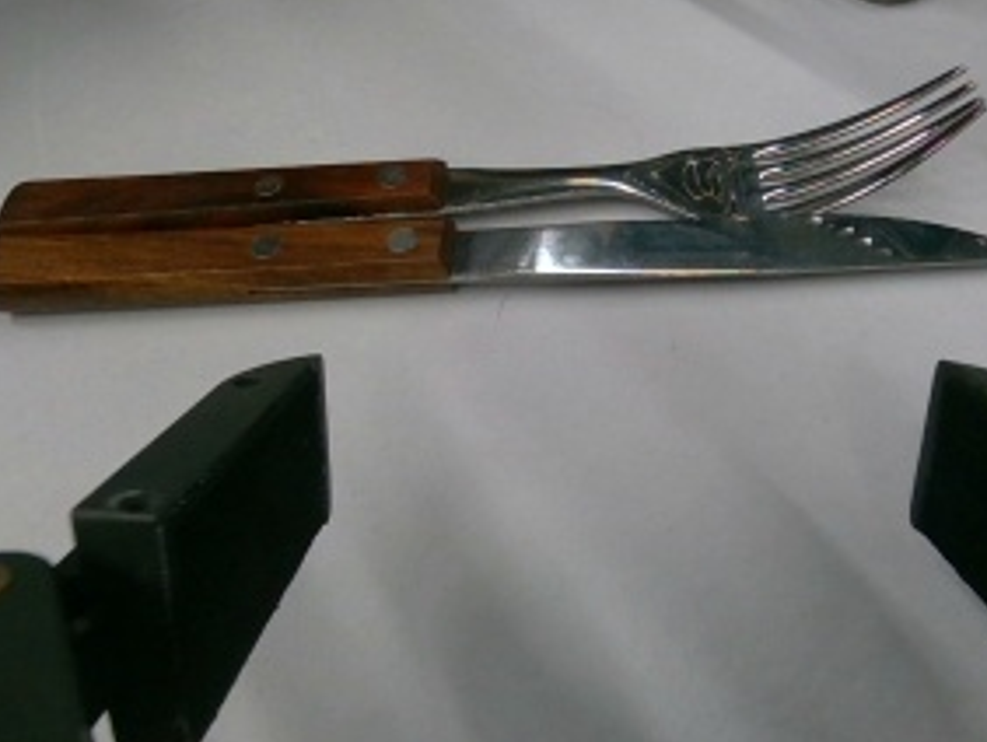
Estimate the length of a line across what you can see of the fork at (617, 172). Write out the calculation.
Actual size ~ 15.9 cm
Opposite edges: (153, 230), (959, 131)
Size in the image = sqrt((959 - 153)**2 + (230 - 131)**2) = 812 px
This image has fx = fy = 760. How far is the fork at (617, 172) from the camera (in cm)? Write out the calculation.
Distance from the camera = focal length * actual size / size in the image = 760 * 15.9 / 812 = 14.9 cm
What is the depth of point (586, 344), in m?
0.14
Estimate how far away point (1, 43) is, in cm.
22.1
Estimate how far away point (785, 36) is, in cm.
18.3
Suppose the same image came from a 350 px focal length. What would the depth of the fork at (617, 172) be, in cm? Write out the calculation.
Distance from the camera = focal length * actual size / size in the image = 350 * 15.9 / 812 = 6.9 cm
